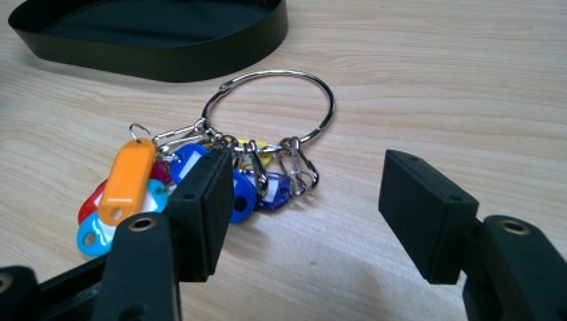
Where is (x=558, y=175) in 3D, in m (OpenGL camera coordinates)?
(0.134, -0.008, -0.141)

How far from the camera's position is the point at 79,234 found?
0.138 meters

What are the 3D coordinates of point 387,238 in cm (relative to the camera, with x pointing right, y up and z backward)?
(4.7, -3.5, -13.0)

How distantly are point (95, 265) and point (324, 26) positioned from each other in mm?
260

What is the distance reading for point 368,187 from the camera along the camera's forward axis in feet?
0.485

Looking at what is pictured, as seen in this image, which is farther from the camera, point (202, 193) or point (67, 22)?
point (67, 22)

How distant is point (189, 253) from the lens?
0.233 feet

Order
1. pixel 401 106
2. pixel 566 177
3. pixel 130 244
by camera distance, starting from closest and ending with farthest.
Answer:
pixel 130 244 → pixel 566 177 → pixel 401 106

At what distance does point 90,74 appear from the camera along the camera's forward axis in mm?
254

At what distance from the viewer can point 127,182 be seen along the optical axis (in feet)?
0.463

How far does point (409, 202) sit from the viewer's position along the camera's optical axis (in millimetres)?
83

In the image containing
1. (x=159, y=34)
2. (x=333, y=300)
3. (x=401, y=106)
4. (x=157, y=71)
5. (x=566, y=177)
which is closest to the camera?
(x=333, y=300)

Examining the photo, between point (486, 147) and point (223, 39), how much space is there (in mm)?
179

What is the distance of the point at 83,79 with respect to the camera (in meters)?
0.248

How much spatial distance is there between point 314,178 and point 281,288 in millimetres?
51

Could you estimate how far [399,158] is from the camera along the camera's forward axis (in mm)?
91

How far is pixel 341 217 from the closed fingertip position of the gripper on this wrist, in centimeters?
3.9

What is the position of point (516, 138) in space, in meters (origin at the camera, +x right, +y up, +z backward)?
(0.128, 0.012, -0.158)

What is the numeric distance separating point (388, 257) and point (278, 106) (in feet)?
0.383

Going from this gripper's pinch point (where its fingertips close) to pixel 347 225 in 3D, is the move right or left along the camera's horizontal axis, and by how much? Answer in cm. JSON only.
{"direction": "right", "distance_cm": 2.1}

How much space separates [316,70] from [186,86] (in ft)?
0.329

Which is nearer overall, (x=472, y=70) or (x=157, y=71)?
(x=472, y=70)

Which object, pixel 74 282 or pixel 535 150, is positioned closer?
pixel 74 282

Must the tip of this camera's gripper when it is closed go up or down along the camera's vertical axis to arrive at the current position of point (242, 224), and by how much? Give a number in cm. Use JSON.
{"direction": "down", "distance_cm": 2.5}

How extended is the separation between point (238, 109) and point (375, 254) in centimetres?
12.8

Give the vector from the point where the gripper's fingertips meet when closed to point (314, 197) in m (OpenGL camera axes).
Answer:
(0.007, -0.012, -0.035)

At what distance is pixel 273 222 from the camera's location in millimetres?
141
